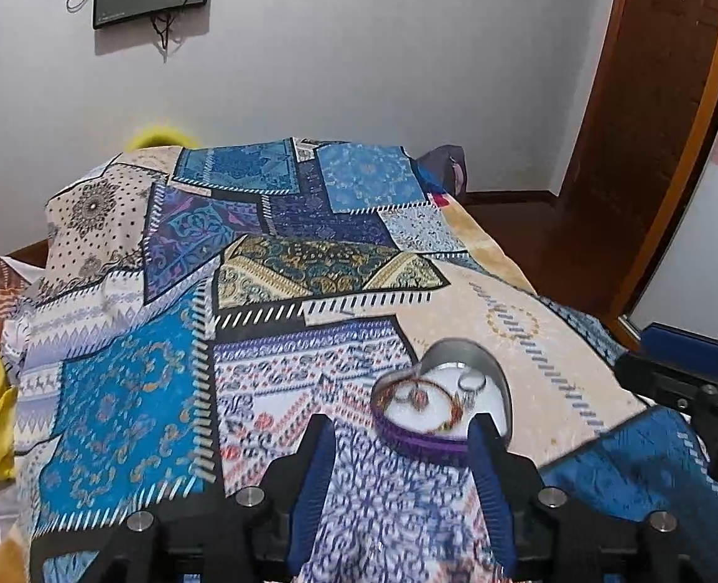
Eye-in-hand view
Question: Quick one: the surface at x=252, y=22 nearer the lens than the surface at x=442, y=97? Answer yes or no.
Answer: yes

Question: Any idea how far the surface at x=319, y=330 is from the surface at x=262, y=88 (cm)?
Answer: roughly 124.5 centimeters

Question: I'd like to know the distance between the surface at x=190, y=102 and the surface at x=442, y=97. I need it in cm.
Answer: roughly 104.9 centimeters

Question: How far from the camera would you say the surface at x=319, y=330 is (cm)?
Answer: roughly 34.0 centimeters

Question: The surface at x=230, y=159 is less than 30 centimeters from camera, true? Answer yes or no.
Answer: no

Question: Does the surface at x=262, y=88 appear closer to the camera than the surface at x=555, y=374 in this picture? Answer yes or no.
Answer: no

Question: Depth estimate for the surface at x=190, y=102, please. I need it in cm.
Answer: roughly 116.9 centimeters

